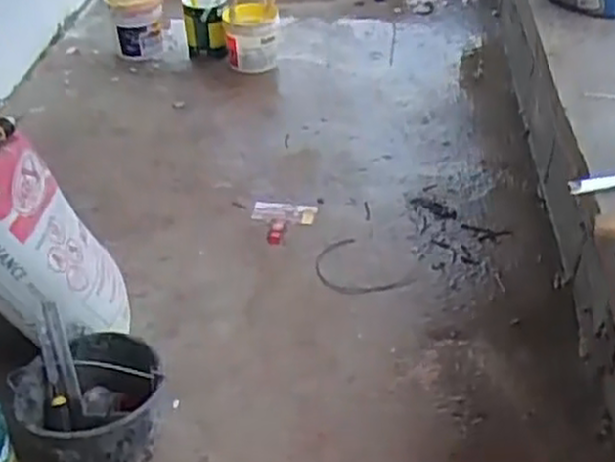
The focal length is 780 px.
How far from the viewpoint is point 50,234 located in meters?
1.536

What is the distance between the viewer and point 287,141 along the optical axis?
97.71 inches

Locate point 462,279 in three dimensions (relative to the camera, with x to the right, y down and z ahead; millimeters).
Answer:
(379, 118, 1903)

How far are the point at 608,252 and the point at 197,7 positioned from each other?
1942mm

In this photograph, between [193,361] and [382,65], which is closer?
[193,361]

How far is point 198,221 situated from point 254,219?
151mm

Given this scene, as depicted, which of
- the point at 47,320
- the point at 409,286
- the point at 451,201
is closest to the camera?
the point at 47,320

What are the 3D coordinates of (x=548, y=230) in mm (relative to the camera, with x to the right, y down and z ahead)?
(627, -1, 2026)

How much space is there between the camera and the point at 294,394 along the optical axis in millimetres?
1651

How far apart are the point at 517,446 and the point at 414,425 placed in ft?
0.662

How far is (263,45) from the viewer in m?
2.731

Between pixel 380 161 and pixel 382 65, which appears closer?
pixel 380 161

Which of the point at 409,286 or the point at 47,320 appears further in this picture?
the point at 409,286

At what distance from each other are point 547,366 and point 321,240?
652 mm

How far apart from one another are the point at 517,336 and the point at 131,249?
95.8cm

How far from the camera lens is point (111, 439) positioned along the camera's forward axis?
4.567 ft

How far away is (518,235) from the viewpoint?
2.011 metres

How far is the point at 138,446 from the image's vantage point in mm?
1436

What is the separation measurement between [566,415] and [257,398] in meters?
0.633

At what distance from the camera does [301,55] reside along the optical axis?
281.0cm

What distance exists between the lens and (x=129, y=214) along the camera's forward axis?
2.069 m

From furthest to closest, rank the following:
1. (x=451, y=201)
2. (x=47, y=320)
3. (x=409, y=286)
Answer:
(x=451, y=201) → (x=409, y=286) → (x=47, y=320)

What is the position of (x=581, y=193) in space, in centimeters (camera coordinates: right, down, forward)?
(47.2, -6.5, 133.7)
